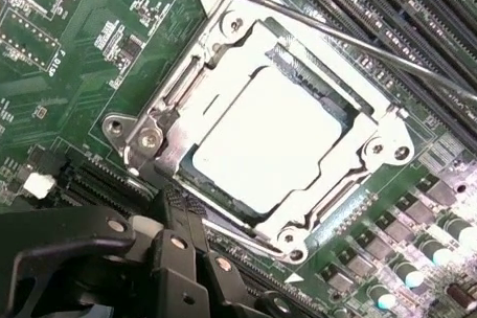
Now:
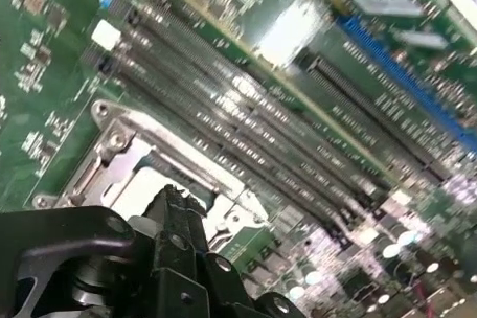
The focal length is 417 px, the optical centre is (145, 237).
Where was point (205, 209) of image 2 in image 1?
[338, 134]
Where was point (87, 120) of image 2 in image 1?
[189, 2]
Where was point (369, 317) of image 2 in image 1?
out of view
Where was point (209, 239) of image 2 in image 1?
[336, 181]
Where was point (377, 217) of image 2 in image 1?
out of view
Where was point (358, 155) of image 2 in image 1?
out of view
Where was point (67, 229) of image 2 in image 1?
on the gripper
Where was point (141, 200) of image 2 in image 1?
[256, 118]
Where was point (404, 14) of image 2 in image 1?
out of view
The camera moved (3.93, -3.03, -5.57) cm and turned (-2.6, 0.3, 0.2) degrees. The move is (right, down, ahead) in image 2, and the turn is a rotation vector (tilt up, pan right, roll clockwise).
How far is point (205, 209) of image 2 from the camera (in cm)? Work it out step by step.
Same point in image 1: (338, 134)
Lens distortion: small
With the camera's turn undone = (338, 134) rotated by (2.6, -0.3, -0.2) degrees = (337, 113)
Parallax in x = 337 - 205 = 132 px
Pixels from centre = 337 - 145 = 192 px
Depth = (focal length · move right - pixels from centre · move ahead) / parallax = (417 · 3.93 - 192 · (-5.57)) / 132 = (1638.81 - (-1069.44)) / 132 = 2708.25 / 132 = 20.5 cm
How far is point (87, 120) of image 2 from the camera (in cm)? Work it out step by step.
Same point in image 1: (189, 2)
Lens distortion: small
With the camera's turn undone = (189, 2) rotated by (2.6, -0.3, -0.2) degrees = (187, -24)
Parallax in y = -24 - 120 = -144 px
Pixels from centre = -24 - 237 = -261 px
Depth = (focal length · move down - pixels from centre · move ahead) / parallax = (417 · (-3.03) - (-261) · (-5.57)) / (-144) = (-1263.51 - 1453.77) / (-144) = -2717.28 / (-144) = 18.9 cm
